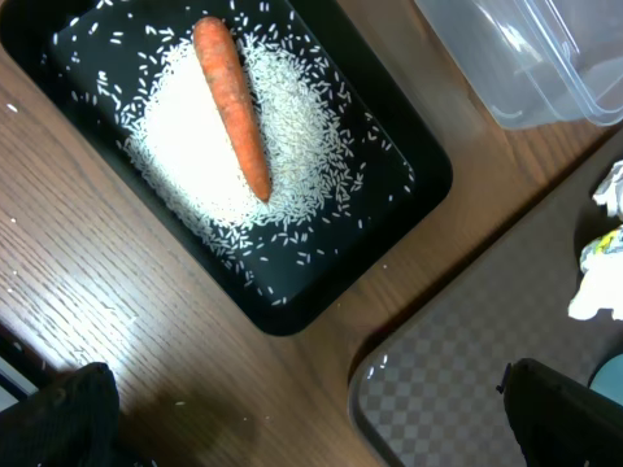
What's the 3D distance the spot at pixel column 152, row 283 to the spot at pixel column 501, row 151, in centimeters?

It's about 31.0 centimeters.

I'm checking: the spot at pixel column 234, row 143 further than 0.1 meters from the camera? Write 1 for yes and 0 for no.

1

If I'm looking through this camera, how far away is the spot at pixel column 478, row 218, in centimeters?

The spot at pixel column 478, row 218 sits about 36.8 centimeters away.

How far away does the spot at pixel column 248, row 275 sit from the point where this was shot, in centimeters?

Roughly 31.9 centimeters from the viewpoint.

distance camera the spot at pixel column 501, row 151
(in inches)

It's about 14.6 inches away.

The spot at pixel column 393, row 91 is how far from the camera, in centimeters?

Around 31.4 centimeters.

